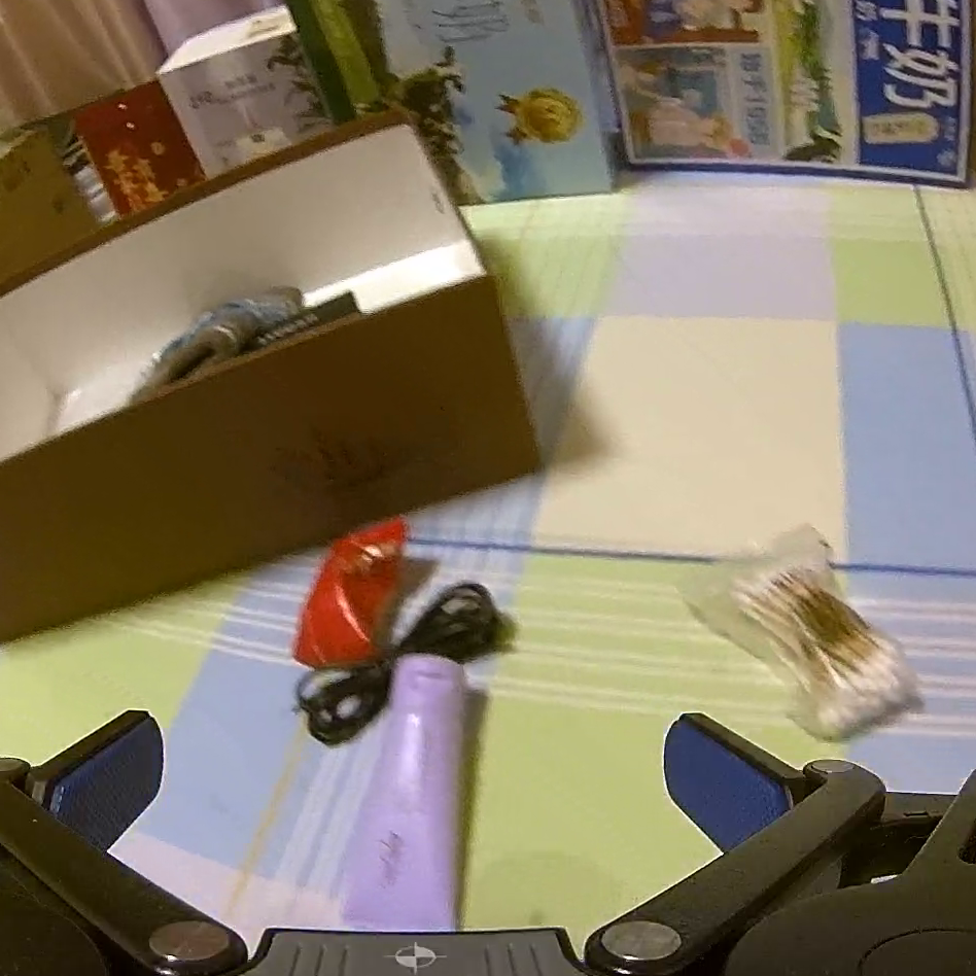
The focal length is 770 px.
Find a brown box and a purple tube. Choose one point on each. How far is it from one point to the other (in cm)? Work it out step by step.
Brown box: pixel (41, 497), depth ≈ 33.7 cm
Purple tube: pixel (407, 832), depth ≈ 26.9 cm
Difference across the image ≈ 21.6 cm
Depth difference = 33.7 − 26.9 = 6.8 cm
Straight-line distance = √(difference across the image² + depth difference²) = √(21.6² + 6.8²) = 22.6 cm
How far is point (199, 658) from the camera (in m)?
0.369
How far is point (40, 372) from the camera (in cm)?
55.2
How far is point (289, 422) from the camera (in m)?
0.332
